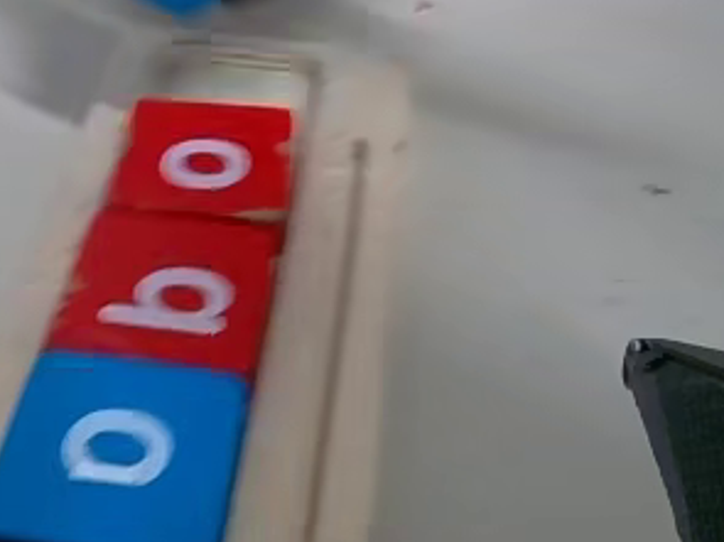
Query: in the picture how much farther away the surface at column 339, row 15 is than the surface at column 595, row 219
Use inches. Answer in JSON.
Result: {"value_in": 1.7}
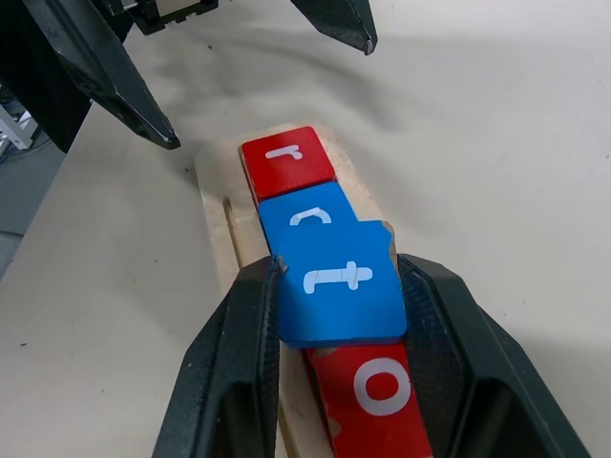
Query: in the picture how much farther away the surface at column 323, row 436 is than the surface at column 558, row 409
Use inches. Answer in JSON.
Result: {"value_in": 1.4}
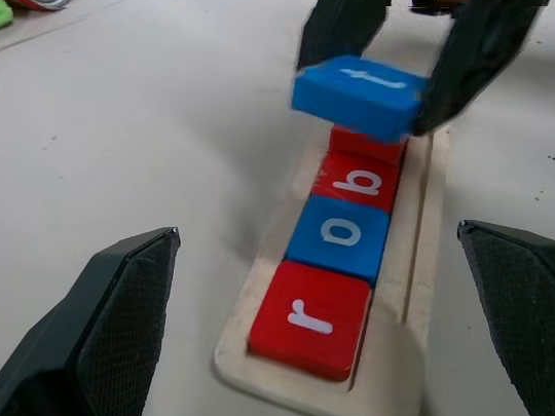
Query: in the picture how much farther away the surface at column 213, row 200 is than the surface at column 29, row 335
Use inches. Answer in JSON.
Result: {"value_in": 4.2}
